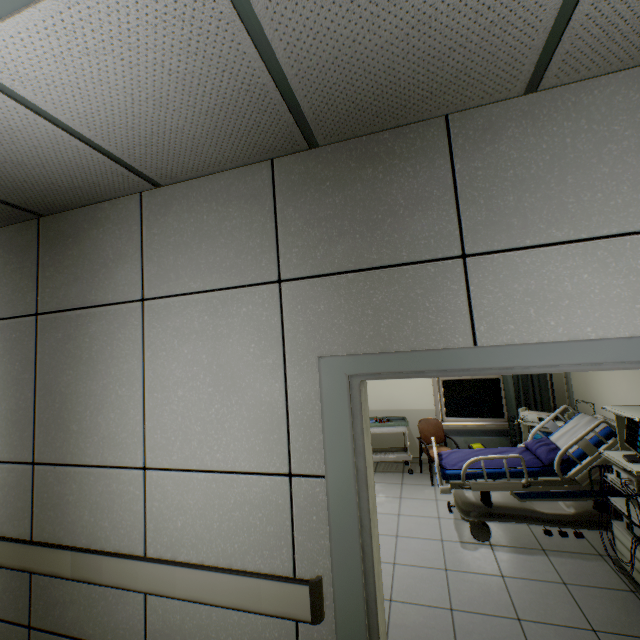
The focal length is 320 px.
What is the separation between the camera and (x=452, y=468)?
12.1 feet

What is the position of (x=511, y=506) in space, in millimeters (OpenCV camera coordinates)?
(2147, 2091, 3588)

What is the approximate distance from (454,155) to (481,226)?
371mm

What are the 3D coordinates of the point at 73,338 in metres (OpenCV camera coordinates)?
(-1.63, 0.12, 2.12)

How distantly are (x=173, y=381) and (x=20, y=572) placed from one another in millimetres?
1710

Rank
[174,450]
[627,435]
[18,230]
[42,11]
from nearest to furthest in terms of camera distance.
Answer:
[42,11]
[174,450]
[18,230]
[627,435]

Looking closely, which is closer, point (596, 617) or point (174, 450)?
point (174, 450)

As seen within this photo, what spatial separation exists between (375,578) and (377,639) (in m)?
0.25

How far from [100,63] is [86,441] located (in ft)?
6.62

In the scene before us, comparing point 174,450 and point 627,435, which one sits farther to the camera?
point 627,435

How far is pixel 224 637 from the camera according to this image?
166 centimetres

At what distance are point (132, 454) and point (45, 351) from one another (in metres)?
0.99

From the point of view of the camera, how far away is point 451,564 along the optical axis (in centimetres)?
323

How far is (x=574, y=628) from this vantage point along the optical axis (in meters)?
2.43

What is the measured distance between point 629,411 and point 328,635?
309 centimetres

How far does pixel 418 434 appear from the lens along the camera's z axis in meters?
6.13

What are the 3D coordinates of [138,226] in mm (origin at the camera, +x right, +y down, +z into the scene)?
(-1153, -594, 2033)

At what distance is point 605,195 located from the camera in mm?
1331

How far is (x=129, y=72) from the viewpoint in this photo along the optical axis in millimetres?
1188

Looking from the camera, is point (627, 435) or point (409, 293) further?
point (627, 435)

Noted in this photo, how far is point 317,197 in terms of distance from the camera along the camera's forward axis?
66.9 inches

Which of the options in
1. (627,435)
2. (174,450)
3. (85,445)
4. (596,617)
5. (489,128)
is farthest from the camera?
(627,435)

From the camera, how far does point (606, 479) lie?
116 inches
